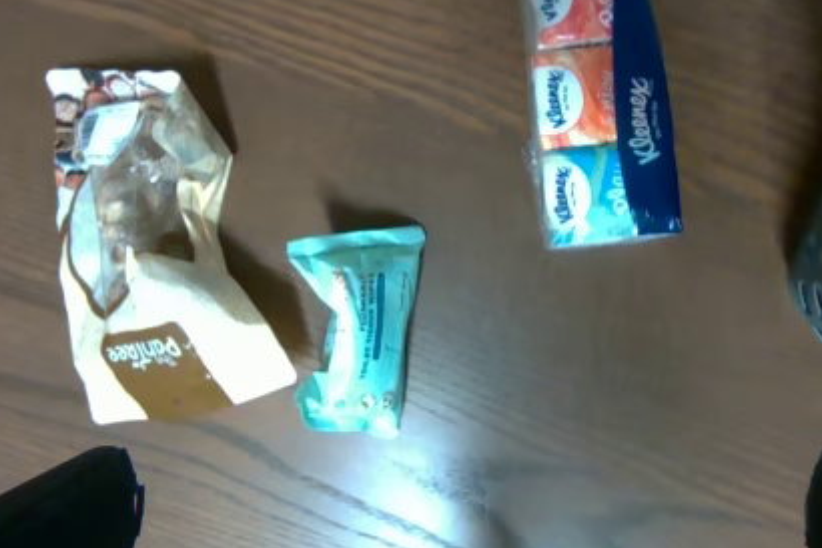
**Question:** If the plastic packet at [604, 167] were moved halfway toward the small teal soft packet at [357, 265], would it then be right of the small teal soft packet at [357, 265] in the camera's view?
**Answer:** yes

**Question:** Is the snack bag at [175, 348] closer to the image's left edge than to its right edge?
**Answer:** yes

**Question:** If you listed the objects in the order a Hebrew reader scans a line, which comes last, the small teal soft packet at [357, 265] or the plastic packet at [604, 167]?
**Answer:** the small teal soft packet

**Question:** If a gradient fades the image to black at its top edge, which of the plastic packet at [604, 167] or the small teal soft packet at [357, 265] would be dimmed more?
**Answer:** the plastic packet

